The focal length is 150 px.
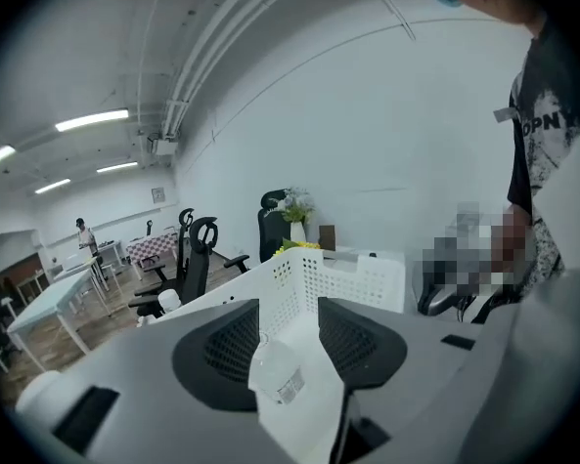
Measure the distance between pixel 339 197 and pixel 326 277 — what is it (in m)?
0.797

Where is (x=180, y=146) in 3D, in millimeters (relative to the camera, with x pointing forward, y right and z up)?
(3179, -3049, 2376)

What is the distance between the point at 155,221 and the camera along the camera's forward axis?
168.09 inches

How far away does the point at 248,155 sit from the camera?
1.489m

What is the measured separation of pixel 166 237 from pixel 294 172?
3.152 meters

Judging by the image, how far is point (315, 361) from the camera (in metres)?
0.259

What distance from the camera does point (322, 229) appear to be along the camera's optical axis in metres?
0.772

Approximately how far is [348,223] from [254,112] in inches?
56.16

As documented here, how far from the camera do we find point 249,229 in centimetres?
189.3

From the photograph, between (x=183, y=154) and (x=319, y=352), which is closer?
(x=319, y=352)

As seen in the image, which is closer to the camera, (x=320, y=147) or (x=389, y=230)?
(x=389, y=230)

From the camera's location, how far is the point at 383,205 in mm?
815

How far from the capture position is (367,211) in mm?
898

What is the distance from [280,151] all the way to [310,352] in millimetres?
1356

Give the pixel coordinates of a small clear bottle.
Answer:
[274, 371]

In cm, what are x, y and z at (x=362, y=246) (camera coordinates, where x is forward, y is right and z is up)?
(99.1, 51.6, -10.7)

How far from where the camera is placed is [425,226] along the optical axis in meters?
0.678

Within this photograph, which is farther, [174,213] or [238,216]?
[174,213]
